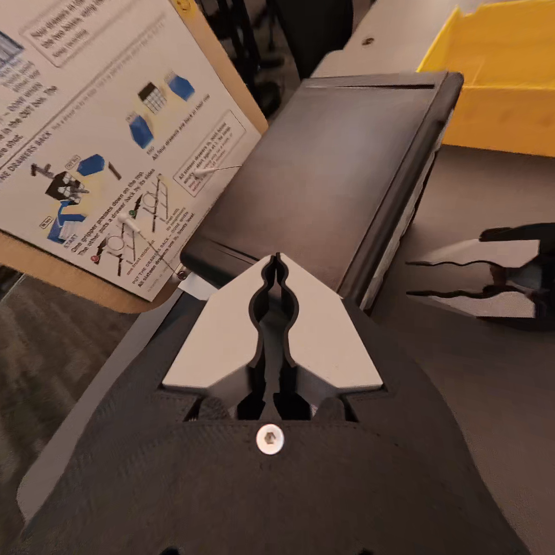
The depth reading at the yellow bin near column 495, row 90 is 32.4 centimeters.
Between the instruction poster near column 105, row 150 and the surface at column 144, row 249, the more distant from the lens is the surface at column 144, row 249.
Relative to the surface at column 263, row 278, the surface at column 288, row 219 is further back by 8.4 centimeters.
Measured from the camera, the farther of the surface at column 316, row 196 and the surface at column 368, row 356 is the surface at column 316, row 196.
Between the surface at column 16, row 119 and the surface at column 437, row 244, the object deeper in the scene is the surface at column 437, row 244.
